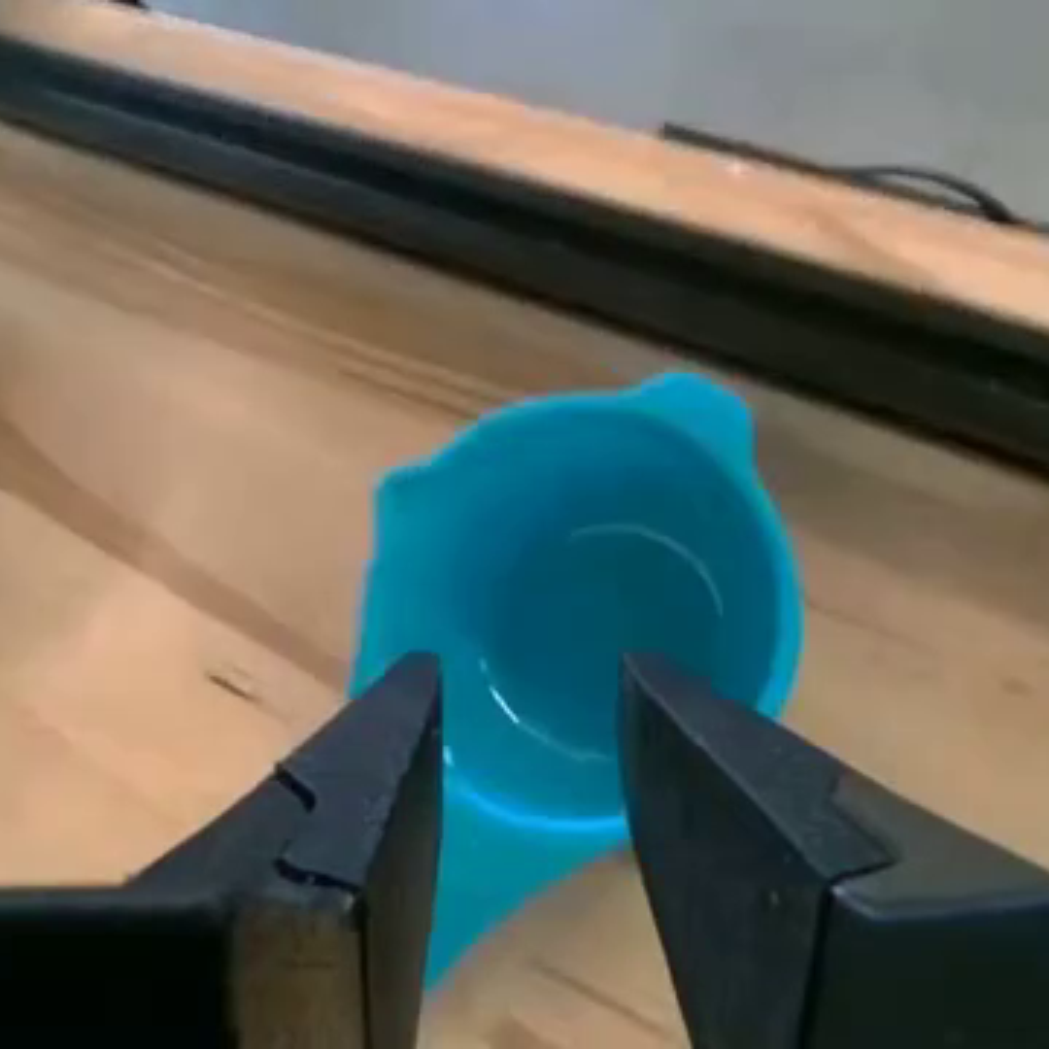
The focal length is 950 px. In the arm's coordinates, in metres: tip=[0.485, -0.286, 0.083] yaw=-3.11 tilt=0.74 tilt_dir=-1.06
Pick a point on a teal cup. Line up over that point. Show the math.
Teal cup: pixel (584, 633)
Going straight down, the gripper lands at: (666, 733)
Error right in the image ≈ -0.010 m
Error up in the image ≈ 0.017 m
Image right, in the arm's axes = (cos(yaw), sin(yaw)) = (cos(-3.11), sin(-3.11)) = (-1.000, -0.032)
Image up, in the arm's axes = (-sin(yaw), cos(yaw)) = (0.032, -1.000)
Move = error right × image right + error up × image up = -0.010 × (-1.000, -0.032) + 0.017 × (0.032, -1.000) = (0.011, -0.017) m
Goal = tip + move = (0.485, -0.286) + (0.011, -0.017) = (0.496, -0.303) m
Distance to move = √(0.011² + (-0.017)²) = 0.02025 m
Lined up before moving (within 0.02 m)? 0.02025 ≥ 0.02, so no
